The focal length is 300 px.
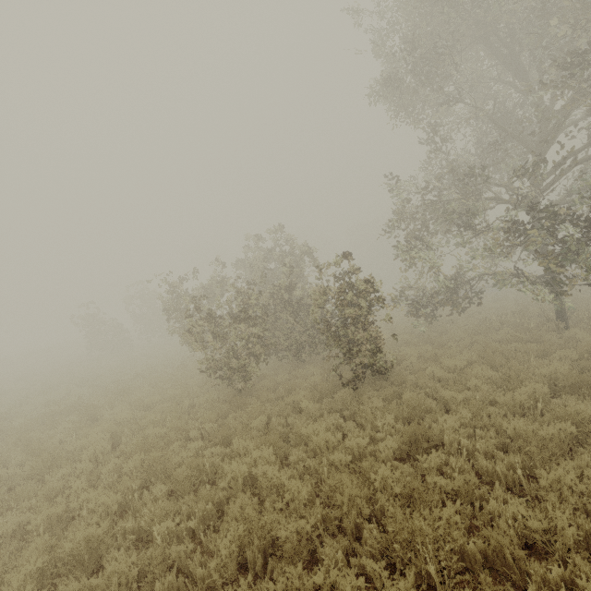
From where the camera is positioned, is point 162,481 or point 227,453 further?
point 227,453

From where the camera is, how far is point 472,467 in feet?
18.3

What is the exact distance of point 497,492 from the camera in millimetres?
4523

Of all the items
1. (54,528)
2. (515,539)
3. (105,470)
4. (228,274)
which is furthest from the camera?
(228,274)

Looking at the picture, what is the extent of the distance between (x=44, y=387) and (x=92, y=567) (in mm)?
17160

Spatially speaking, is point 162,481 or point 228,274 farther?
point 228,274

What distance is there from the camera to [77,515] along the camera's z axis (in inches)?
227

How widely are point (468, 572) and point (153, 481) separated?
6070 millimetres

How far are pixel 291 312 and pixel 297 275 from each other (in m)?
3.57

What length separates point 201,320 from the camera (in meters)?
10.6

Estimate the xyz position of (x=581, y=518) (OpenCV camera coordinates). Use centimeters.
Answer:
(359, 280, 371)

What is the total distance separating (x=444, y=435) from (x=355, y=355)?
133 inches

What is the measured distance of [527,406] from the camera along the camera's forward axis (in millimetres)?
7043

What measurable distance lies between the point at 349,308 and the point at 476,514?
5.33 metres

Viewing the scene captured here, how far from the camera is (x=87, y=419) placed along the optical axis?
37.8 ft

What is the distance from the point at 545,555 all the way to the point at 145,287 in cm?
3494

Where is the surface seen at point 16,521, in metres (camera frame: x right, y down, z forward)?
(-5.47, 4.42, 5.79)

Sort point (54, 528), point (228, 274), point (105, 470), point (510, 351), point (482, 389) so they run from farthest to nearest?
point (228, 274) > point (510, 351) > point (482, 389) > point (105, 470) > point (54, 528)

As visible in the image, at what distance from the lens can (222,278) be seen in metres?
16.8

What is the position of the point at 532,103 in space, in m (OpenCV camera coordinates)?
(8.72, -7.05, 10.88)

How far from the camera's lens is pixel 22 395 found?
17078 millimetres

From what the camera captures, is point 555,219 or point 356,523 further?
point 555,219
